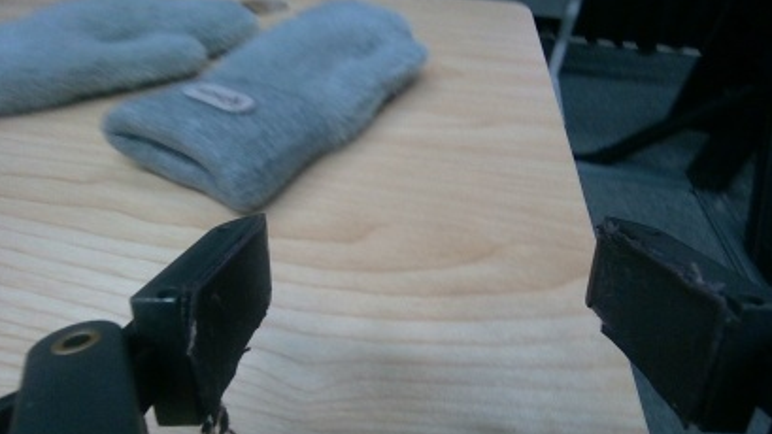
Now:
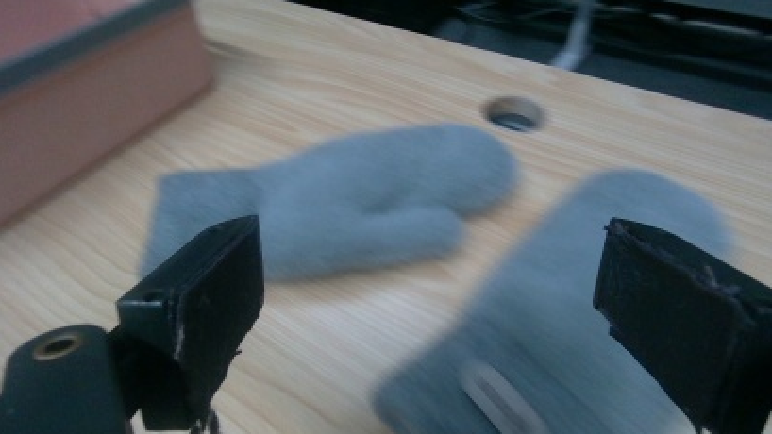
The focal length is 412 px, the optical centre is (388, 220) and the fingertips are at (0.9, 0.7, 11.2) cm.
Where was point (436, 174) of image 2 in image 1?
[176, 16]
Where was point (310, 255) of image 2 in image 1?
[42, 71]
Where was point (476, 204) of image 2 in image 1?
[215, 37]
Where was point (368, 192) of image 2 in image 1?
[105, 26]
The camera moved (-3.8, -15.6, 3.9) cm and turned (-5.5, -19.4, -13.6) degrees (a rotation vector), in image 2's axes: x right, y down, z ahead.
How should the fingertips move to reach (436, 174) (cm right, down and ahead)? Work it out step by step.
Same point in image 1: (176, 16)
Lens distortion: small
With the camera's turn undone = (176, 16) rotated by (5.5, 19.4, 13.6) degrees = (378, -42)
Shift in y = -42 - 174 = -216 px
Pixels from centre = -42 - 220 = -262 px
Depth = (focal length · move down - pixels from centre · move ahead) / shift = (412 · (-15.6) - (-262) · 3.9) / (-216) = (-6427.2 - (-1021.8)) / (-216) = -5405.4 / (-216) = 25.0 cm
Right of the camera = (x - centre x) · depth / focal length = (436 - 388) · 25.0 / 412 = 2.9 cm
Down from the camera = (y - centre y) · depth / focal length = (174 - 220) · 25.0 / 412 = -2.8 cm
From the fingertips = (right, down, depth) - fingertips = (2.9, -2.8, 25.0) - (0.9, 0.7, 11.2) = (2.0, -3.5, 13.8) cm
Is that point where the fingertips would close? no
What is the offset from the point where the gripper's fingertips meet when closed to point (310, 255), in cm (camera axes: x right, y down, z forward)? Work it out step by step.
Same point in image 1: (42, 71)
Lens distortion: small
With the camera's turn undone = (42, 71) rotated by (5.5, 19.4, 13.6) degrees = (263, 3)
Shift in y = 3 - 255 = -252 px
Pixels from centre = 3 - 220 = -217 px
Depth = (focal length · move down - pixels from centre · move ahead) / shift = (412 · (-15.6) - (-217) · 3.9) / (-252) = (-6427.2 - (-846.3)) / (-252) = -5580.9 / (-252) = 22.1 cm
Right of the camera = (x - centre x) · depth / focal length = (310 - 388) · 22.1 / 412 = -4.2 cm
Down from the camera = (y - centre y) · depth / focal length = (255 - 220) · 22.1 / 412 = 1.9 cm
From the fingertips = (right, down, depth) - fingertips = (-4.2, 1.9, 22.1) - (0.9, 0.7, 11.2) = (-5.1, 1.2, 10.9) cm
Is that point where the fingertips would close? no
